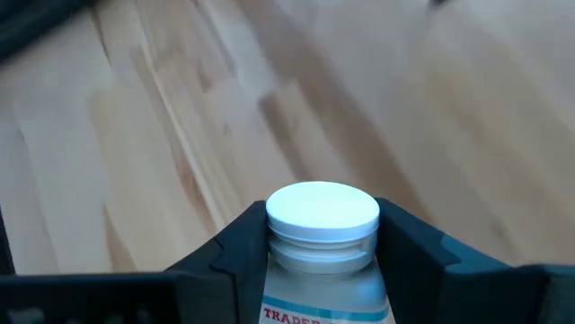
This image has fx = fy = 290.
The spot at (x=388, y=25) closer than the white cap located at (x=322, y=256)?
A) Yes
B) No
B) No
From the viewpoint of this shot, is the spot at (x=348, y=175) under 45cm away?
A) Yes
B) No
A) Yes
depth of the spot at (x=84, y=192)
A) 30.9cm
B) 57.0cm
C) 9.1cm
D) 16.7cm
A) 30.9cm
What's the camera's distance to the white-capped bottle located at (x=323, y=216)?
A) 4.9cm
B) 30.9cm
C) 16.8cm
D) 9.1cm
D) 9.1cm
